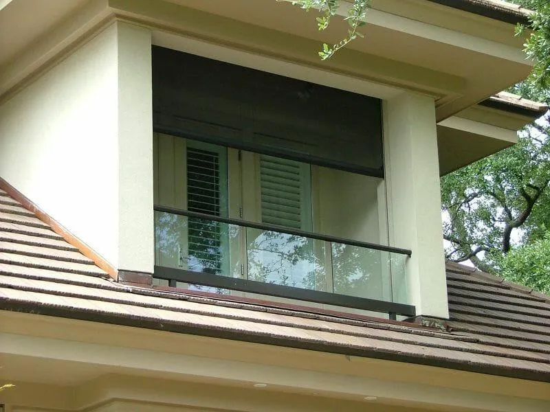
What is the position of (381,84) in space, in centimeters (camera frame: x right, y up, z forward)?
(99, 113, 985)

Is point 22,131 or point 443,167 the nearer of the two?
point 22,131

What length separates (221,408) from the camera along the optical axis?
7.65 meters

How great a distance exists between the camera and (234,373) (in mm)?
7188

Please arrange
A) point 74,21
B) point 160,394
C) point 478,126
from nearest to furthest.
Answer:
point 160,394 < point 74,21 < point 478,126

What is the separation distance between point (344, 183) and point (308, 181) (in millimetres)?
432

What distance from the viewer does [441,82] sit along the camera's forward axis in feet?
33.1

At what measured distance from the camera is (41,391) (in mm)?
7555

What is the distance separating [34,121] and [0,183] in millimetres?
726

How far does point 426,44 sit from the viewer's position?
9461 millimetres

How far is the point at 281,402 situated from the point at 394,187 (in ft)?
9.01

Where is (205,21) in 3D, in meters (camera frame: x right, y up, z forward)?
(-0.58, 1.55, 8.89)

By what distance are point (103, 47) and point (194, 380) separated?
2976 millimetres

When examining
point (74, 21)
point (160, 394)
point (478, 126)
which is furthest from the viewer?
point (478, 126)

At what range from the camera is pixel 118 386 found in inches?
283

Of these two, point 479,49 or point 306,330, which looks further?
point 479,49

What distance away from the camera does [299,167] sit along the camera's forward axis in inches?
403

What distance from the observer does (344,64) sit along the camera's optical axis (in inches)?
377

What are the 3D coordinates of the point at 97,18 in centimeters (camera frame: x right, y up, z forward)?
(-145, 153, 864)

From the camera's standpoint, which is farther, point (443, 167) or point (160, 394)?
point (443, 167)

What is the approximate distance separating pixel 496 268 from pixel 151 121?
18.1 m

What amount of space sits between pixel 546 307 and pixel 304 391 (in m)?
4.29

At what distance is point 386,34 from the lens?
9.27 metres
